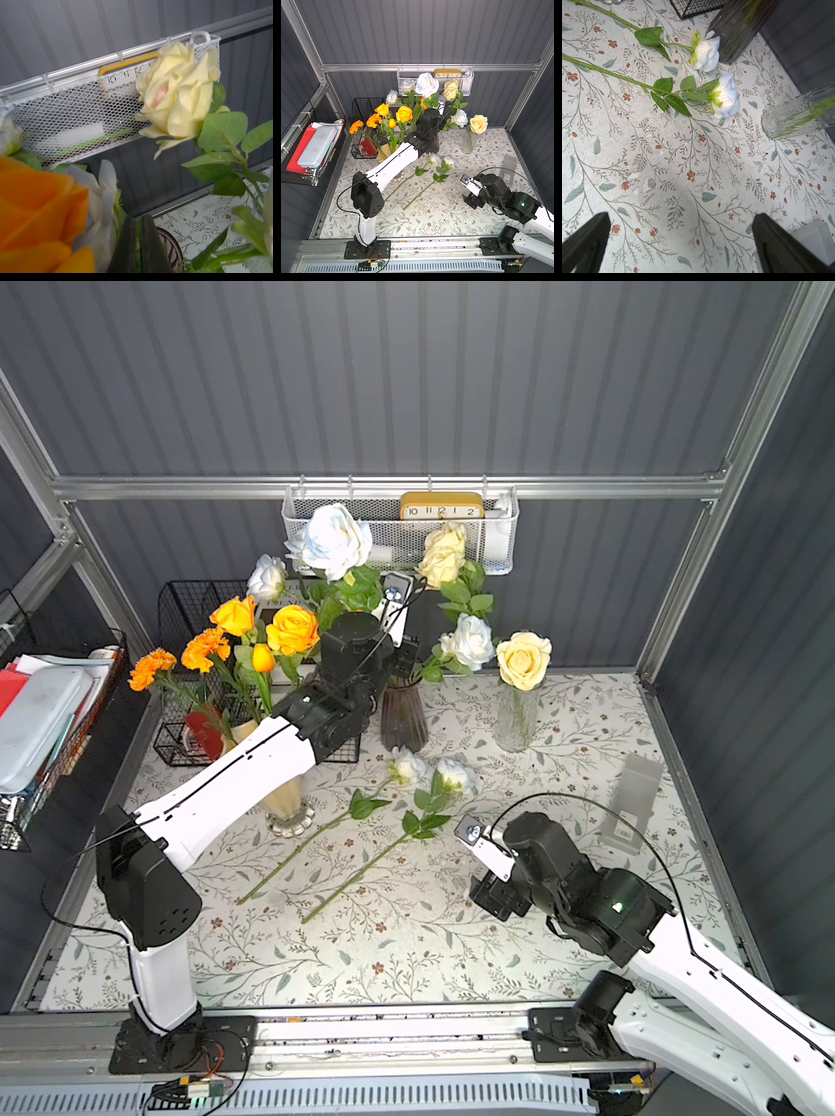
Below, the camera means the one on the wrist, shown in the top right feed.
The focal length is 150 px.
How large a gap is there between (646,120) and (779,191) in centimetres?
33.8

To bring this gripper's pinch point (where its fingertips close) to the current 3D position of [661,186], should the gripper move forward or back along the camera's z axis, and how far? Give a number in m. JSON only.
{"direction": "forward", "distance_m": 0.163}

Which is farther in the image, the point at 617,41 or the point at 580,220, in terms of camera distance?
the point at 617,41

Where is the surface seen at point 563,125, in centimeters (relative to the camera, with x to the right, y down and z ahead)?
(-20.5, -1.6, 21.0)

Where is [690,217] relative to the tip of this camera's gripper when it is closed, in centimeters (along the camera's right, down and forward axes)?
(-0.8, 8.4, 17.5)

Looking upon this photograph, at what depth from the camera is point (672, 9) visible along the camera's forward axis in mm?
361

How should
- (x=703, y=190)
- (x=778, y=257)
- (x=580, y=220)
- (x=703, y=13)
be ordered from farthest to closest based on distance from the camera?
(x=703, y=13)
(x=703, y=190)
(x=580, y=220)
(x=778, y=257)

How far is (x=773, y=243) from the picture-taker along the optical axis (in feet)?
0.266

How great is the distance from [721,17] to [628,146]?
31.1cm

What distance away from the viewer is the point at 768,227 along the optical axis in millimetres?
87

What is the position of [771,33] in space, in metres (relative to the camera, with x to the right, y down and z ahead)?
(0.234, -0.315, 0.523)

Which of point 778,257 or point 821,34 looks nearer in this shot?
point 778,257

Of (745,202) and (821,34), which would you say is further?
(821,34)

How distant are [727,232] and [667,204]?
129 millimetres

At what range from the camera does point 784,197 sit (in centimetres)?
38.5

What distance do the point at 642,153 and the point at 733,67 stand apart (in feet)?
1.036

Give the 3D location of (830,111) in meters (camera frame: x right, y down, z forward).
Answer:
(0.228, -0.042, 0.293)

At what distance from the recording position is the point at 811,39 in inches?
18.26

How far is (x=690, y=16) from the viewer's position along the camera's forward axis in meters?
0.379

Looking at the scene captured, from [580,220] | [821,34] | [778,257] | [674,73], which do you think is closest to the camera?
[778,257]

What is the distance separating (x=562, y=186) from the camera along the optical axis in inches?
7.69

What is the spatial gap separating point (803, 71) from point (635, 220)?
0.600 meters

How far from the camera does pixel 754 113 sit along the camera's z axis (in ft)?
1.337

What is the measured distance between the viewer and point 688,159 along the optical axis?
0.294 metres

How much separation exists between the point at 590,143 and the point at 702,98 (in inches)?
8.23

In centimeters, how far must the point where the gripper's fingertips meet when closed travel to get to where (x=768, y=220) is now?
4.8

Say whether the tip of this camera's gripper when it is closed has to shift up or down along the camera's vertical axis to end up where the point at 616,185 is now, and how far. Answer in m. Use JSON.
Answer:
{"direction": "down", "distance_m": 0.023}
